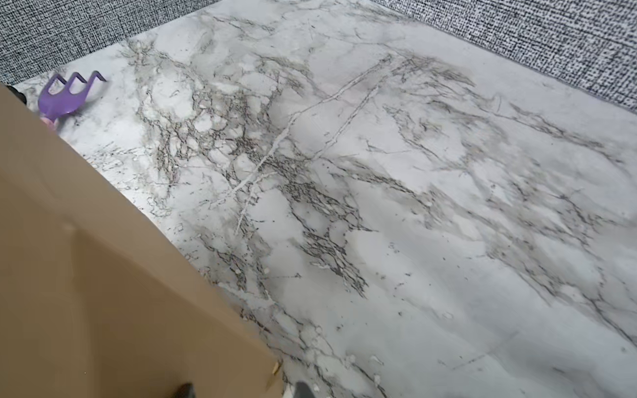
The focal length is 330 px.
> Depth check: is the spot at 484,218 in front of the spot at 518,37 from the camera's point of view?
Yes
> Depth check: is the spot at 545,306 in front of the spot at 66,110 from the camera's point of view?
Yes
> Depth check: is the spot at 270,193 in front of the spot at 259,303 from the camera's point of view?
No
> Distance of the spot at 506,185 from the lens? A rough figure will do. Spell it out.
Thirty-three centimetres
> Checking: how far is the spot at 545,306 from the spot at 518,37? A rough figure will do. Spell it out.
Thirty-four centimetres
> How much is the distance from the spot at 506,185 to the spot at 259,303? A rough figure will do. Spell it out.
Twenty-three centimetres
